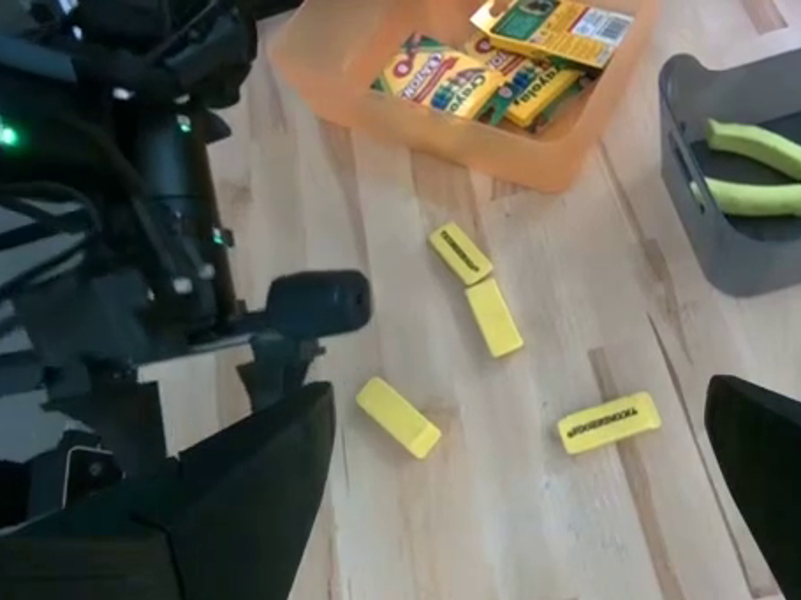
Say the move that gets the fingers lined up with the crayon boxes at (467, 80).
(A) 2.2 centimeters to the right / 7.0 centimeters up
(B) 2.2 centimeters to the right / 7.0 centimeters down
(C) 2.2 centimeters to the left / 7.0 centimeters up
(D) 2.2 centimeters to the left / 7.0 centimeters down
(C) 2.2 centimeters to the left / 7.0 centimeters up
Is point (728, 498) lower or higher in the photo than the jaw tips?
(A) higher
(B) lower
(B) lower
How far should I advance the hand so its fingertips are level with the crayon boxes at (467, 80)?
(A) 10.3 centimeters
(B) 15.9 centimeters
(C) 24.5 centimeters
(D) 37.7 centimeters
(D) 37.7 centimeters
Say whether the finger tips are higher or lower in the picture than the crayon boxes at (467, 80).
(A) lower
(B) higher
(A) lower
